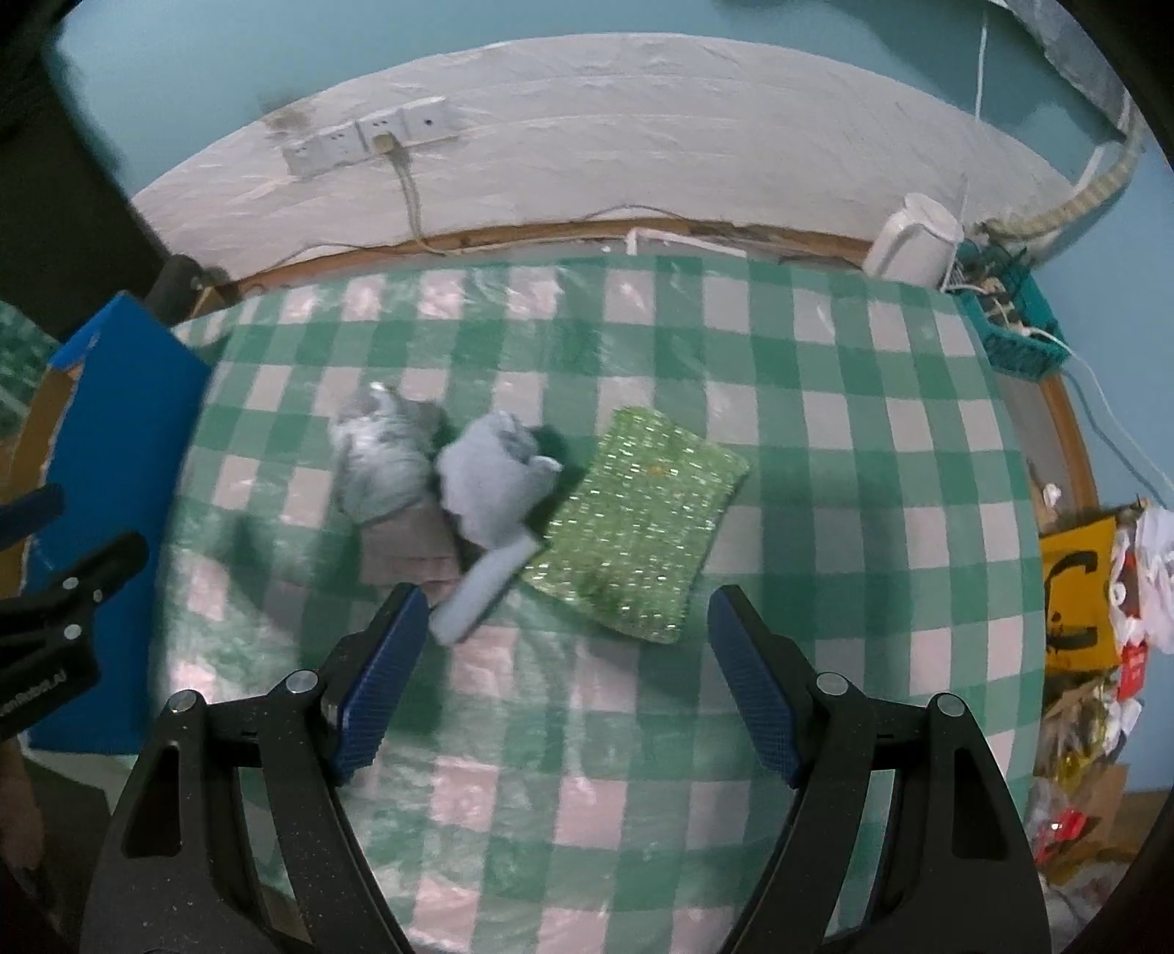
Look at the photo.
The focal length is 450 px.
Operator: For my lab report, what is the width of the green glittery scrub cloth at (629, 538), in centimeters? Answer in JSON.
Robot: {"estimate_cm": 7.1}
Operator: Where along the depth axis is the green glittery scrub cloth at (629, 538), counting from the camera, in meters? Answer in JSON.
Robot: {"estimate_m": 0.212}
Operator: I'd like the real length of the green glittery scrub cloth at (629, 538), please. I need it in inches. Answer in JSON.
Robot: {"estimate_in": 4.2}
